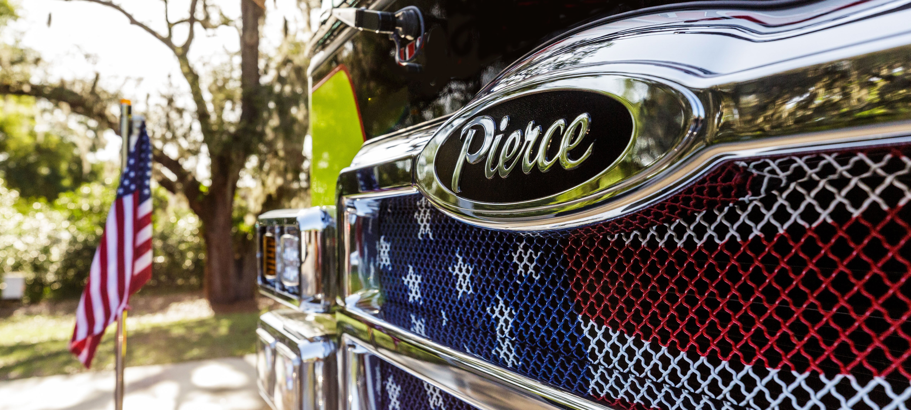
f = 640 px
Prompt: What distance is the pierce oval badge at column 556, row 149 from the camera at? I need it in cm.
Response: about 87 centimetres

Prompt: Estimate how far from the lens the chrome bezel around badge at column 628, row 171 is. I need it in cm.
Response: about 78 centimetres

Prompt: Depth reading at the headlight assembly at column 297, row 256? I need it in cm.
Response: about 165 centimetres

Prompt: Work out how far the american flag on pole is from the camera's viewpoint. I need it in cm.
Response: about 300 centimetres

